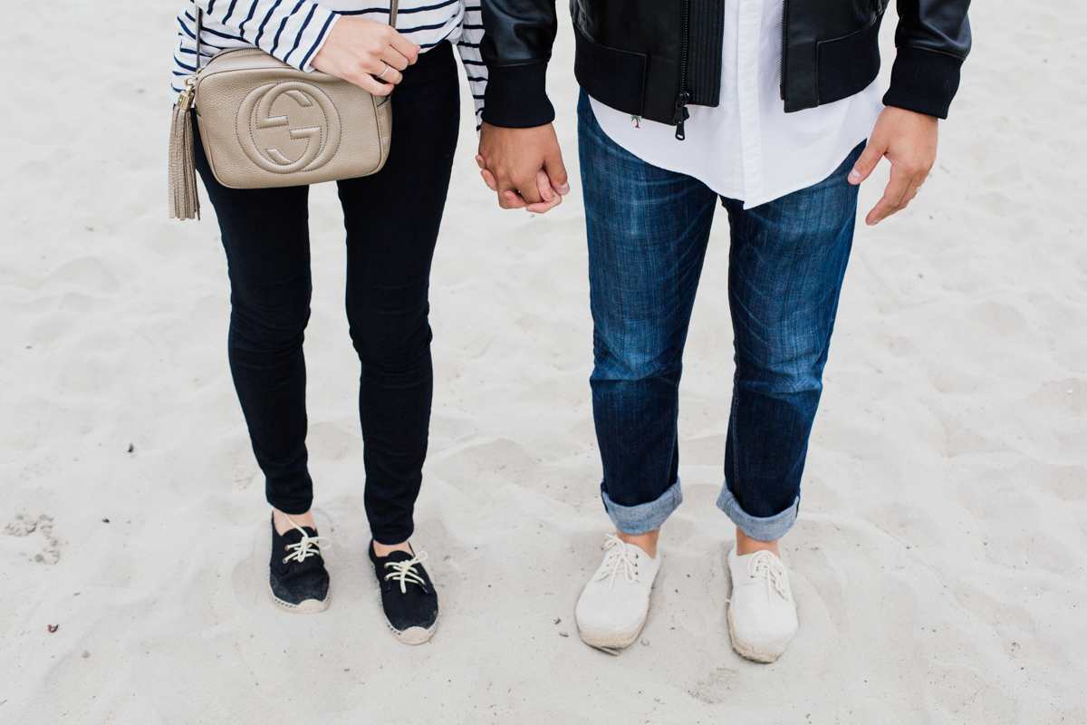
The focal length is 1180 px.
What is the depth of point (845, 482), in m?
1.921
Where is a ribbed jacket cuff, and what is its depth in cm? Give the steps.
Position in the image: (923, 82)
Endpoints: (884, 94), (957, 75)
Apparent size = sqrt((957 - 884)^2 + (94 - 75)^2) = 75 px
True size ≈ 8.4 cm
Distance from the camera = focal length * true size / apparent size = 1180 * 8.4 / 75 = 132.2 cm
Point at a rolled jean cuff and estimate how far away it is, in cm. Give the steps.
Position in the image: (755, 522)
Endpoints: (717, 507), (792, 527)
Apparent size = sqrt((792 - 717)^2 + (527 - 507)^2) = 78 px
True size ≈ 10.7 cm
Distance from the camera = focal length * true size / apparent size = 1180 * 10.7 / 78 = 161.9 cm
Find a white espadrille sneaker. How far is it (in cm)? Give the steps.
Position in the image: (616, 595)
Endpoints: (598, 647), (636, 546)
Apparent size = sqrt((636 - 598)^2 + (647 - 546)^2) = 108 px
True size ≈ 15.2 cm
Distance from the camera = focal length * true size / apparent size = 1180 * 15.2 / 108 = 166.1 cm
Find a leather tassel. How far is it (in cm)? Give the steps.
Position in the image: (183, 163)
Endpoints: (181, 93), (184, 219)
Apparent size = sqrt((184 - 181)^2 + (219 - 93)^2) = 126 px
True size ≈ 14.5 cm
Distance from the camera = focal length * true size / apparent size = 1180 * 14.5 / 126 = 135.8 cm
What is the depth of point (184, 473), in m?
1.907
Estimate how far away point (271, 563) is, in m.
1.727
